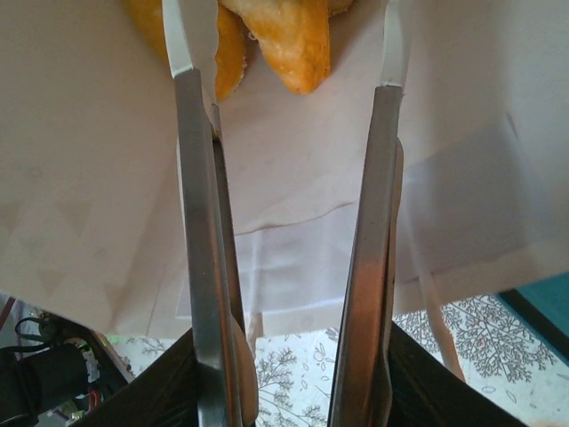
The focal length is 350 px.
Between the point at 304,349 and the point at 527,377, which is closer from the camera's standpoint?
the point at 527,377

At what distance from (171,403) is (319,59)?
0.17m

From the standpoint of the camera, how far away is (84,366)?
1.290 ft

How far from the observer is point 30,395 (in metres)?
0.34

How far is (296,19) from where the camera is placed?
16.6 cm

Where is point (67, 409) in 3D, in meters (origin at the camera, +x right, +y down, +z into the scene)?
(-0.281, 0.248, 0.440)

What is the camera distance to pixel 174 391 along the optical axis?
0.205 feet

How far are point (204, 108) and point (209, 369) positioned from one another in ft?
0.20

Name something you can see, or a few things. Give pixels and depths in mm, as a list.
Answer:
- fake bread [293,31]: 168 mm

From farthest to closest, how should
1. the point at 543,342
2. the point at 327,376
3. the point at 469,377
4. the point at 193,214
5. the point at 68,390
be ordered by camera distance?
the point at 68,390 > the point at 327,376 > the point at 469,377 > the point at 543,342 > the point at 193,214

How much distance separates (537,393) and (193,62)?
253 mm

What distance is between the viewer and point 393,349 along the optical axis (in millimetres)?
74

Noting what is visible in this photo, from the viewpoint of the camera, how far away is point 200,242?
79 millimetres

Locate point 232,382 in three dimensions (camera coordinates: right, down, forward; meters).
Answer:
(-0.011, 0.035, 0.072)

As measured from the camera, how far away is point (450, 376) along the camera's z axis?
6.1 cm

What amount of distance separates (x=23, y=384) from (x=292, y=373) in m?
0.27

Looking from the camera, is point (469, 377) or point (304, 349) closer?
point (469, 377)

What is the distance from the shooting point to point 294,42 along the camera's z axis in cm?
17.1
